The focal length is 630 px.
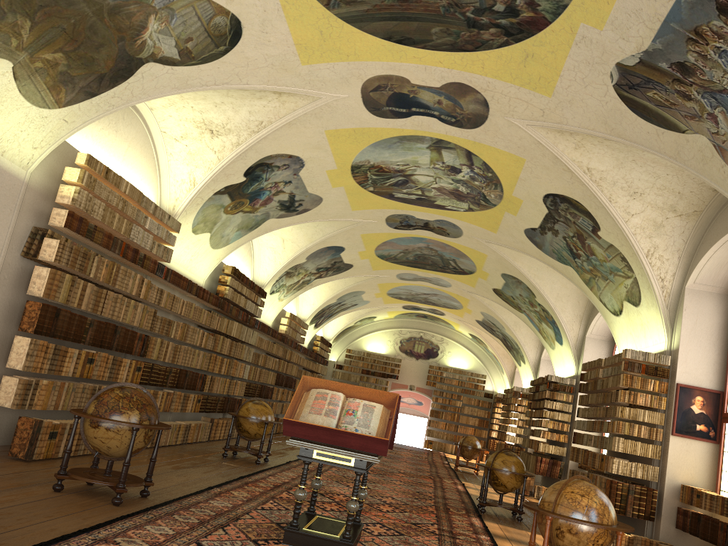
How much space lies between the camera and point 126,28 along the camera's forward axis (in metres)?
8.87

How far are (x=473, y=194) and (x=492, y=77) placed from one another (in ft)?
18.2

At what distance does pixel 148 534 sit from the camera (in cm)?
655

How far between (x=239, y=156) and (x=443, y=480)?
11136 mm

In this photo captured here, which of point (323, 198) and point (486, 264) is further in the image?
point (486, 264)

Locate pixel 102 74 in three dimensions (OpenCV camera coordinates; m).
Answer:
(-3.89, -3.15, 9.40)

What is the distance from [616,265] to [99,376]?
10895mm

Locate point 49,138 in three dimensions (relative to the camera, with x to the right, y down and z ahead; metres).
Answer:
(-4.78, -2.24, 9.57)

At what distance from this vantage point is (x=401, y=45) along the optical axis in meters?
10.2

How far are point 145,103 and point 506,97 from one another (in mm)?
6884

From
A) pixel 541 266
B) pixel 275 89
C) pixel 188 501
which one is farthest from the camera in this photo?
pixel 541 266

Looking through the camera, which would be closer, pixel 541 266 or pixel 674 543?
pixel 674 543

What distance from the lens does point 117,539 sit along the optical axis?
617 cm

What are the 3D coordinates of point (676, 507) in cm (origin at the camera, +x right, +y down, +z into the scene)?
(582, 413, 1175)

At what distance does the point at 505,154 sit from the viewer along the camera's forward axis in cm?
1302

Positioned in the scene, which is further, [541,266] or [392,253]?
[392,253]

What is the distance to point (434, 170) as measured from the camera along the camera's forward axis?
49.4ft

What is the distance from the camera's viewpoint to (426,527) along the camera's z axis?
1029cm

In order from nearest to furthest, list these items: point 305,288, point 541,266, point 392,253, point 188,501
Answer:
point 188,501 → point 541,266 → point 392,253 → point 305,288

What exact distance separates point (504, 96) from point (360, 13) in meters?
2.97

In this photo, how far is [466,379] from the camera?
122 ft

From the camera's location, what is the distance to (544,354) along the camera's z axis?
2772 cm

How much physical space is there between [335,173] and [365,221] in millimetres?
4065
